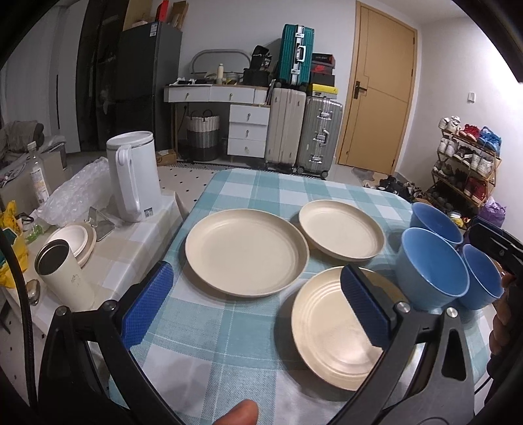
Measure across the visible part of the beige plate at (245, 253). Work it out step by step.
True span ~ 22.6 cm
Edges: (185, 252), (308, 252)
Span in pixels = 308 - 185 = 123 px
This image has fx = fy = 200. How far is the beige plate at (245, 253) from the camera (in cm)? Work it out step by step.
Depth = focal length * true span / span in pixels = 200 * 22.6 / 123 = 36.7 cm
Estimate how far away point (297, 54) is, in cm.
157.4
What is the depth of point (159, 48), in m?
1.444
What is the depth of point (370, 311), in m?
0.066
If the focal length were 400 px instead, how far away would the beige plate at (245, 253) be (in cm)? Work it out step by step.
Depth = focal length * true span / span in pixels = 400 * 22.6 / 123 = 73.5 cm
